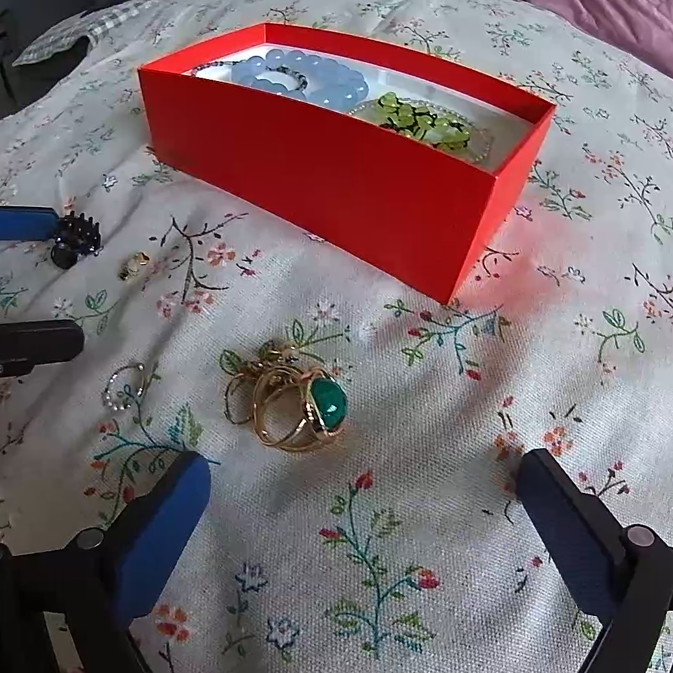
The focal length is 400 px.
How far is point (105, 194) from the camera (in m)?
0.164
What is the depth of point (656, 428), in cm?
11.4
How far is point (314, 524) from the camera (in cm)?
10.3
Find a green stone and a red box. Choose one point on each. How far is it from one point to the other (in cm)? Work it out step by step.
Green stone: at (329, 397), depth: about 11.1 cm
Red box: at (408, 207), depth: about 12.0 cm
Offset across the image: about 6.2 cm
Depth offset = 12.0 - 11.1 = 0.9 cm
Total distance = sqrt(offset across the image^2 + depth offset^2) = sqrt(6.2^2 + 0.9^2) = 6.3 cm
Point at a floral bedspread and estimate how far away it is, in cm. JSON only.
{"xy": [672, 312], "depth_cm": 14.4}
